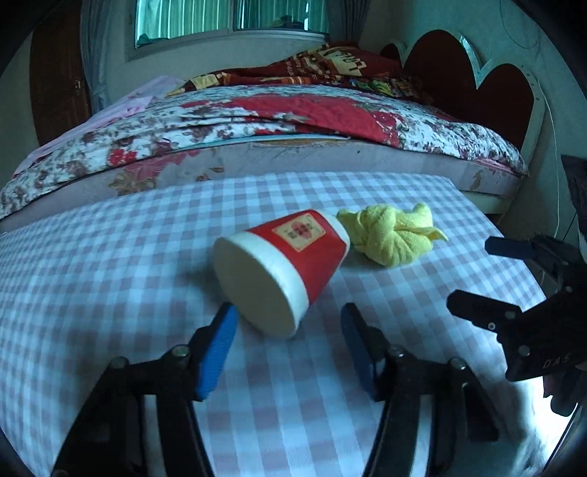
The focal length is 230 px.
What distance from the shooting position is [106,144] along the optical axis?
270 mm

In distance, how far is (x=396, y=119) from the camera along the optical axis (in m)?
0.373

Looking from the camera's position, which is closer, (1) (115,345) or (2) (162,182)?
(1) (115,345)

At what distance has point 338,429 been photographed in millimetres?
102

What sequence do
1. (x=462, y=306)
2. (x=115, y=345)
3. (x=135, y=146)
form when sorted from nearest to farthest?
(x=462, y=306) → (x=115, y=345) → (x=135, y=146)

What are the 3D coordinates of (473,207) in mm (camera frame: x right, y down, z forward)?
(317, -72, 279)

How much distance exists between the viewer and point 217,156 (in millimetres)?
331

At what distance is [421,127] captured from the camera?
377mm

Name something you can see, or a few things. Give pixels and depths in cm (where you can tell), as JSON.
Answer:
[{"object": "window", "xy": [230, 18]}, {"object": "cup", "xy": [282, 264], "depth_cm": 11.7}]

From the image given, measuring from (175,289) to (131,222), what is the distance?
13.5cm

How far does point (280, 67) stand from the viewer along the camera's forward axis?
1019 mm

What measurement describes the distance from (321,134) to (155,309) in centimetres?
35.7

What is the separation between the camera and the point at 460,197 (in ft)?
0.975

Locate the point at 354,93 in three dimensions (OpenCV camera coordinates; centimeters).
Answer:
(26.7, -61.6, 69.9)

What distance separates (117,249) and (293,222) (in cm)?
20.2

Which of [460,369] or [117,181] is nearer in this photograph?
[460,369]

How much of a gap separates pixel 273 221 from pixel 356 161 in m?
0.307

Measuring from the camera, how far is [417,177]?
332 millimetres
